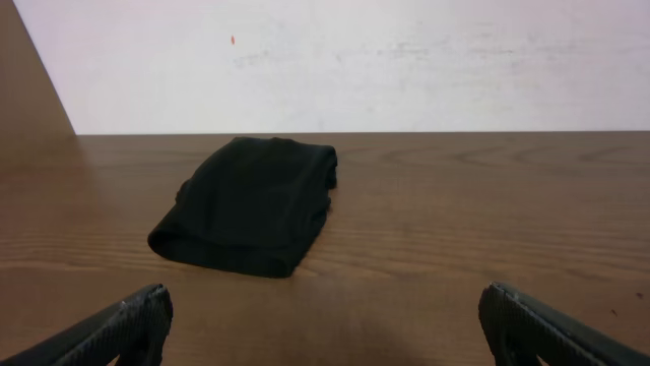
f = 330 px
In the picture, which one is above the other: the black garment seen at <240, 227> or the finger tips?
The black garment seen at <240, 227>.
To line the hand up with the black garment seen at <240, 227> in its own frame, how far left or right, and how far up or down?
Left 8.9 cm; down 11.5 cm.
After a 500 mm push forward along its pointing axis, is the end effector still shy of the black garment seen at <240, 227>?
No.
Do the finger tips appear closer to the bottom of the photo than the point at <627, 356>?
No.
